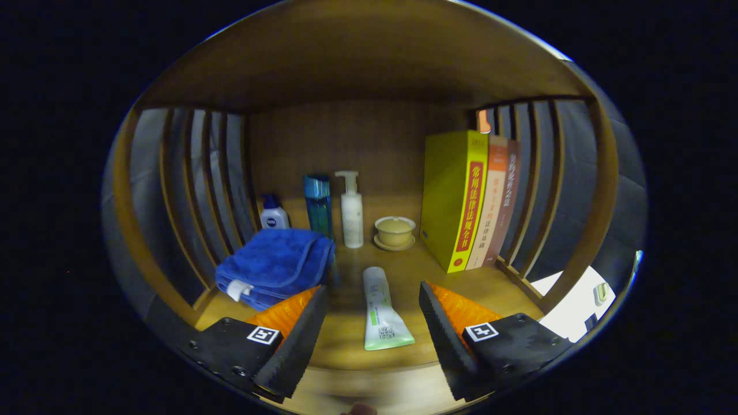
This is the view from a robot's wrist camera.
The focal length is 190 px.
estimated depth of the books @ (x=470, y=202) (m) = 0.260
estimated depth of the point at (x=471, y=198) (m) = 0.257
estimated depth of the point at (x=439, y=127) (m) = 0.355
estimated depth of the point at (x=464, y=188) (m) = 0.252
estimated depth of the point at (x=336, y=263) (m) = 0.361
estimated depth of the point at (x=283, y=192) (m) = 0.395
depth offset the point at (x=345, y=226) relative to the point at (x=339, y=87) (m) = 0.157
est. distance the books @ (x=470, y=202) to the point at (x=471, y=198) (m) = 0.007
